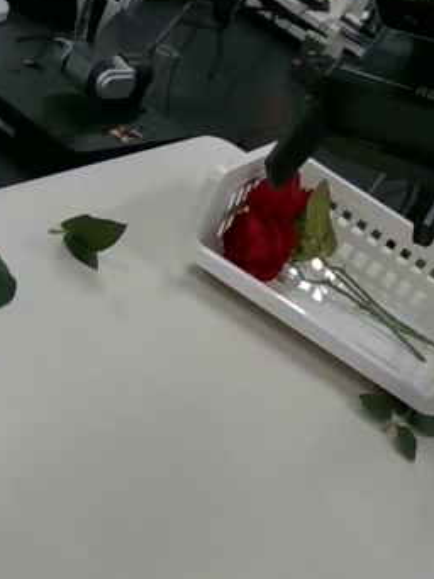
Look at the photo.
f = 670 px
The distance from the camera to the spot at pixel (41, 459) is 49.4 cm.
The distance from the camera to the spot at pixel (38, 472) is 48.3 cm.
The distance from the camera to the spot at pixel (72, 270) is 70.4 cm.
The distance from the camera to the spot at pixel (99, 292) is 69.2 cm.
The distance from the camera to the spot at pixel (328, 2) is 355.4 cm.
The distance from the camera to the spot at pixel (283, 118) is 412.8 cm.
